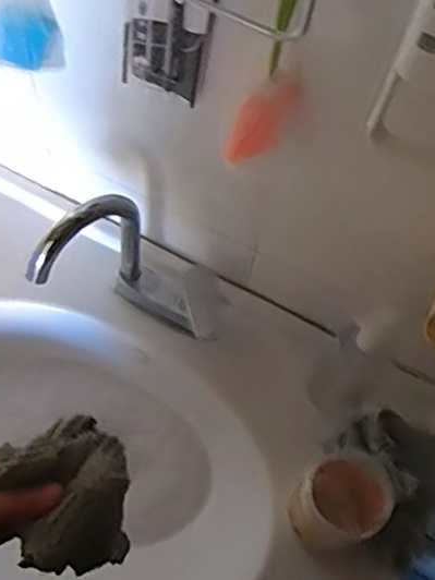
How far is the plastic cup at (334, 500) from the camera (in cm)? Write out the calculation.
Edges: (287, 502), (395, 502)
Actual span ≈ 11.2 cm
Span in the image = 395 - 287 = 108 px
Focal length ≈ 660 px
Depth = focal length * actual span / span in the image = 660 * 11.2 / 108 = 68.4 cm
